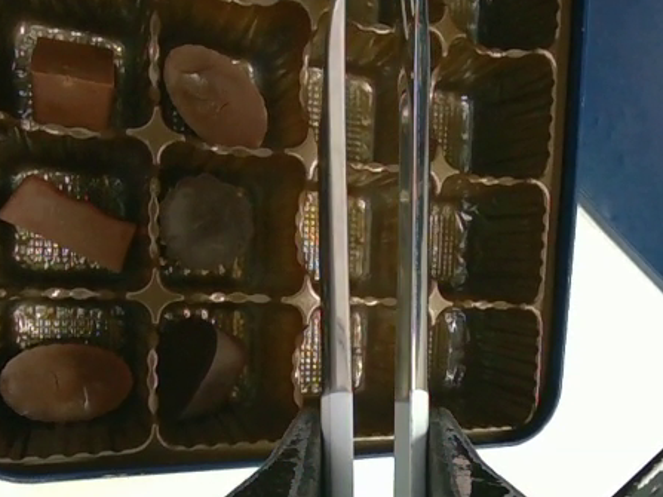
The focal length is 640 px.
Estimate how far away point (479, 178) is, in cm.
23.6
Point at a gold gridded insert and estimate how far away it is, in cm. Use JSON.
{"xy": [18, 279], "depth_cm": 17.9}
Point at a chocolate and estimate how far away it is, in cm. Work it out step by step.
Position in the image: (214, 94)
Edge pixels: (182, 46), (249, 147)
Size in the image = √((249 - 182)² + (147 - 46)²) = 121 px
True size ≈ 3.6 cm
Depth = focal length · true size / size in the image = 640 · 3.6 / 121 = 19.0 cm
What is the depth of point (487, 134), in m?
0.239
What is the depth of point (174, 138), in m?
0.191
